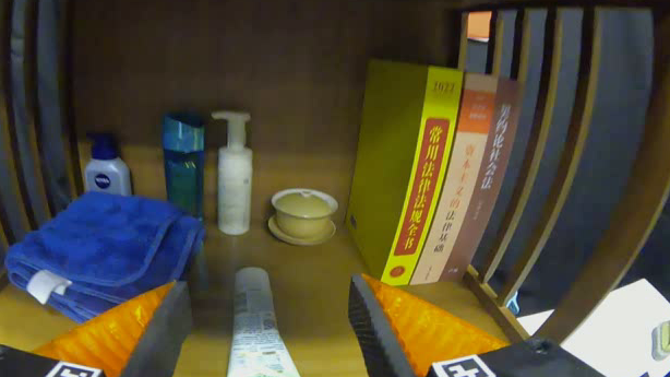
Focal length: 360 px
point 13,299 distance to camera (centimetres) = 26.4
estimated 3D distance, the saucer at 303,237 to the white pump bottle at 234,174 (centimetres) = 13.8
the white tube at 258,330 distance from viewpoint (centimetres) = 33.0
the white pump bottle at 234,174 z-depth (centimetres) = 44.6
